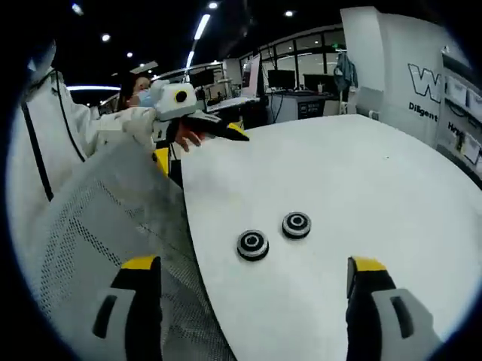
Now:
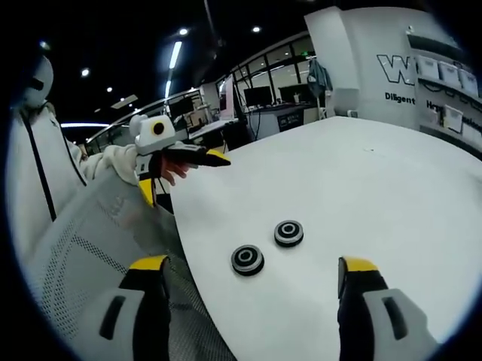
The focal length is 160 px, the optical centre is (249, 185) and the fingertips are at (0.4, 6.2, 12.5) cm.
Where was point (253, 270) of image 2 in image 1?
[258, 255]
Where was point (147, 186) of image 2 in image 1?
[164, 155]
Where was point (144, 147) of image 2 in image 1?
[164, 114]
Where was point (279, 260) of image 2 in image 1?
[284, 250]
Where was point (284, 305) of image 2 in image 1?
[284, 299]
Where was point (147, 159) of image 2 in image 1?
[165, 125]
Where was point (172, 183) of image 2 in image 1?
[185, 149]
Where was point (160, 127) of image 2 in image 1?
[182, 95]
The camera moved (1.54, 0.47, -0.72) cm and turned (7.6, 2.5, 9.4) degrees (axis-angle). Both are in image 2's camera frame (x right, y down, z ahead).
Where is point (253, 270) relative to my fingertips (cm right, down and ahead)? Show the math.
In image 1: (258, 255)
Lens distortion: too large to triangulate
Estimated depth ≈ 18.2 cm
Right of the camera ≈ 0.5 cm
Down from the camera ≈ 10.7 cm
From the fingertips = (right, down, depth) - fingertips = (0.5, 10.7, 18.2) - (0.4, 6.2, 12.5) = (0.1, 4.5, 5.7) cm
If I closed now, would that point be between the fingertips? no
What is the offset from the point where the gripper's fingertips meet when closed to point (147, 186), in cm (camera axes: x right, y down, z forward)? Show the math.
In image 1: (164, 155)
Lens distortion: too large to triangulate
Estimated depth ≈ 19.8 cm
Right of the camera ≈ -14.6 cm
Down from the camera ≈ 0.2 cm
From the fingertips = (right, down, depth) - fingertips = (-14.6, 0.2, 19.8) - (0.4, 6.2, 12.5) = (-15.0, -6.0, 7.3) cm
If I closed now, would that point be between the fingertips? no
